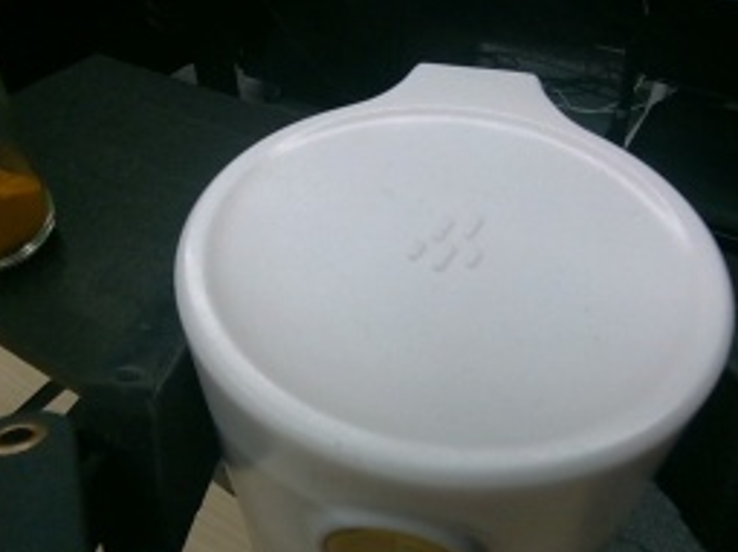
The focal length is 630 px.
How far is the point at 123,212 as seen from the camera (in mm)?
288

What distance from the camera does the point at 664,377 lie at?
64mm

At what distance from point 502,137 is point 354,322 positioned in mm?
38

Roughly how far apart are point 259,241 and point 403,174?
0.022m

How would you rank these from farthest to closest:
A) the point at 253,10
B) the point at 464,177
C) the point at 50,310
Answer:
1. the point at 253,10
2. the point at 50,310
3. the point at 464,177

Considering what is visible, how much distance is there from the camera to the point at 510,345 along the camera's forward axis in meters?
0.067

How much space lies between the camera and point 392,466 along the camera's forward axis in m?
0.057

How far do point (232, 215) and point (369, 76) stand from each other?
2.080 meters

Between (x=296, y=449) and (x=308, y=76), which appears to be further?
(x=308, y=76)

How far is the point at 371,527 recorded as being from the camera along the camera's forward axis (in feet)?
0.207

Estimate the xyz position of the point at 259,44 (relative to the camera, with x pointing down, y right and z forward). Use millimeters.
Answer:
(-807, -383, 2176)

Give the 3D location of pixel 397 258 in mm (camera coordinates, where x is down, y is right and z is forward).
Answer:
(-2, 3, 75)

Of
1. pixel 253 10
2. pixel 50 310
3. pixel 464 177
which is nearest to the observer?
pixel 464 177

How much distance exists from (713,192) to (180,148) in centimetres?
94.8

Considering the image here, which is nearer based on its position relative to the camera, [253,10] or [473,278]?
[473,278]

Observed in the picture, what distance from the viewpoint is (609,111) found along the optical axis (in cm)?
214.1

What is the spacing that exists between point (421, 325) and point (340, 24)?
2090 millimetres

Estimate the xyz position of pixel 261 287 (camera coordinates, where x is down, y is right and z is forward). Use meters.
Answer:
(0.001, -0.012, 0.071)

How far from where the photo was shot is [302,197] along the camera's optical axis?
8.1cm

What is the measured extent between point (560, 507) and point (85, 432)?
0.052 m

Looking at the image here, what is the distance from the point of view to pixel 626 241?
3.02 inches

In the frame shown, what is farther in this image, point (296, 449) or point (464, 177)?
point (464, 177)

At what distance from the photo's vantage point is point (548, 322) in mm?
69
